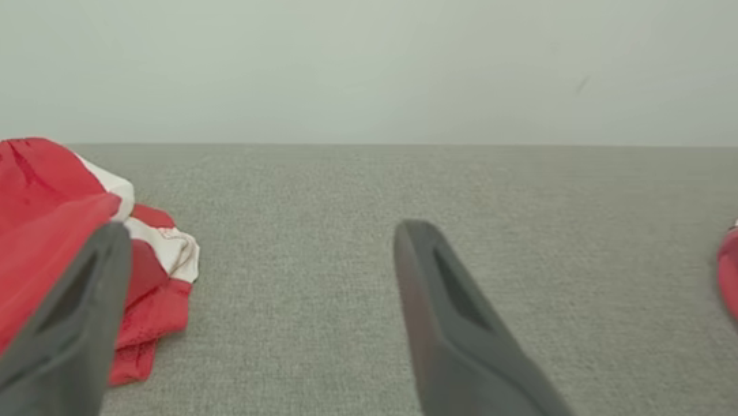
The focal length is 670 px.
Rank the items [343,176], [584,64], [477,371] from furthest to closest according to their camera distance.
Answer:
[584,64], [343,176], [477,371]

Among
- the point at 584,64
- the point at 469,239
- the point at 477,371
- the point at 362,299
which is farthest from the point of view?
the point at 584,64

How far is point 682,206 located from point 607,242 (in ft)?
0.256

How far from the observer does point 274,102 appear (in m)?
0.632

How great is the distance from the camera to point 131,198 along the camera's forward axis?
0.317 meters

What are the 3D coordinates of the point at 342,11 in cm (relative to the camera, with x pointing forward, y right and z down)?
(60.5, -2.4, -17.8)

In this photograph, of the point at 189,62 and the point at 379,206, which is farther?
the point at 189,62

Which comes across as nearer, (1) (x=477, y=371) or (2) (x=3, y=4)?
(1) (x=477, y=371)

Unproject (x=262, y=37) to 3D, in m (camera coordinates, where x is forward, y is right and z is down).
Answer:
(0.604, -0.098, -0.158)

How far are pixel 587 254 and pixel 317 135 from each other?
0.347 m

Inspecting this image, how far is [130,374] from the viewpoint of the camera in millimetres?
250

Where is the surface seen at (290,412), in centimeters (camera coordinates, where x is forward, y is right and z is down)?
(25.0, -3.0, 7.9)

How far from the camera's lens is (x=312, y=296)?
31.0 centimetres

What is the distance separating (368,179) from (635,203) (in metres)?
0.158

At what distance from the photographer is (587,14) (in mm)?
641

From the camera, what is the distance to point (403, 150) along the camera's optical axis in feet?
1.574

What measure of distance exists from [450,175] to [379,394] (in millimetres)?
208

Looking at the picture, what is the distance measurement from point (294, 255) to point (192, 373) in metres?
0.094

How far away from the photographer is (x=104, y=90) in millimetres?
601

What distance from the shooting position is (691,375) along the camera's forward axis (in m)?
0.288

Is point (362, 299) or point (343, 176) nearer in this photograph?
point (362, 299)

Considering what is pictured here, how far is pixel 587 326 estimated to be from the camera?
309 mm

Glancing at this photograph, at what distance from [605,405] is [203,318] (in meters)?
0.169
